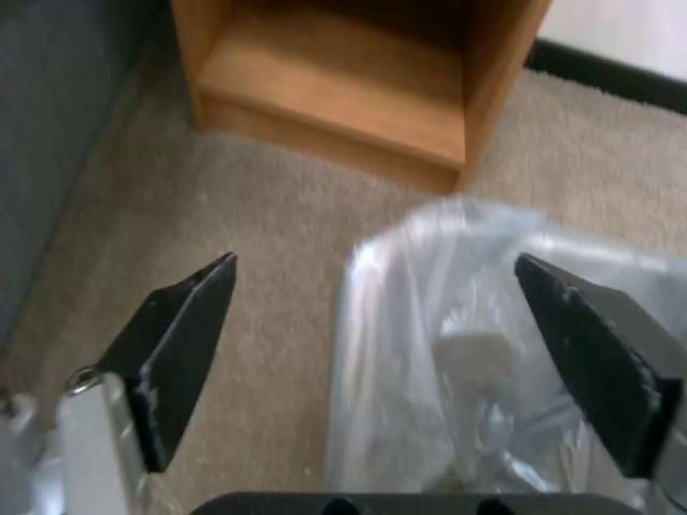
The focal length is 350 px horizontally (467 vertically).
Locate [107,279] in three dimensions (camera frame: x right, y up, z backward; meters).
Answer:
(-0.283, -0.018, -0.411)

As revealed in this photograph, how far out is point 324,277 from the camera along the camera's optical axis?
45.2 cm

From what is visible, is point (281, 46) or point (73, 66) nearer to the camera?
point (73, 66)

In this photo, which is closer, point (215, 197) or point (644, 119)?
point (215, 197)

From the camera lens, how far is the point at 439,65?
0.547 m

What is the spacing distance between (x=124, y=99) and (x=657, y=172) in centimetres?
93.3

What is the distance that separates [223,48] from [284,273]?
0.860 feet

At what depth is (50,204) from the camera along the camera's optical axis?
407mm

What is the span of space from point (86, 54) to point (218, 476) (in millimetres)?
422

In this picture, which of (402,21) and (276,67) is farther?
(402,21)

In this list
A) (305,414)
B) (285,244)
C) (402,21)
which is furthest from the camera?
(402,21)

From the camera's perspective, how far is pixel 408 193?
0.518 m

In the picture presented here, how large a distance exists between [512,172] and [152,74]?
1.975ft

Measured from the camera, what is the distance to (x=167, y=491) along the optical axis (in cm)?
34.3

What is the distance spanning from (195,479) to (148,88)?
43.2cm

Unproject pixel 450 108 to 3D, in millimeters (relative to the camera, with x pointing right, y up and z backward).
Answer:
(152, 163, -506)

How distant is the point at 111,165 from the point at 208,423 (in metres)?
0.300

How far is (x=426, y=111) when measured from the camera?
19.61 inches

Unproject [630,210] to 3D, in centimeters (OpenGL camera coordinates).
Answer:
(49.9, 6.3, -60.9)

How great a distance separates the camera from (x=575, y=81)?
2.369 feet

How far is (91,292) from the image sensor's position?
15.84 inches

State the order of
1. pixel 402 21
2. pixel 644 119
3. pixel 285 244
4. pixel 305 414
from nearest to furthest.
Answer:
pixel 305 414, pixel 285 244, pixel 402 21, pixel 644 119

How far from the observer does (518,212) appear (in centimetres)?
56.3
